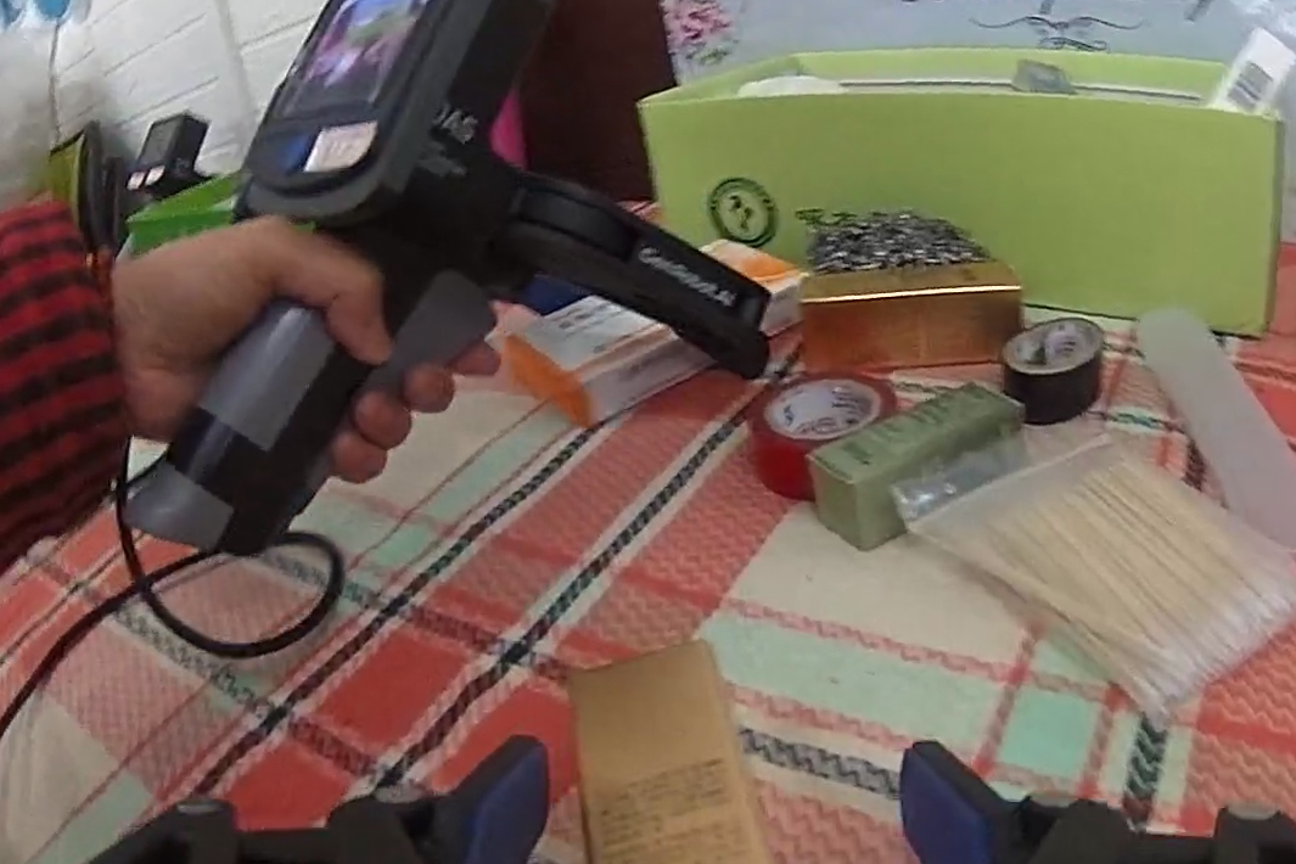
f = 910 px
The slim gold box has a width of 3.6 centimetres.
The longest side of the slim gold box is approximately 8.0 centimetres.
The estimated depth of the slim gold box from the camera is 31.1 centimetres.
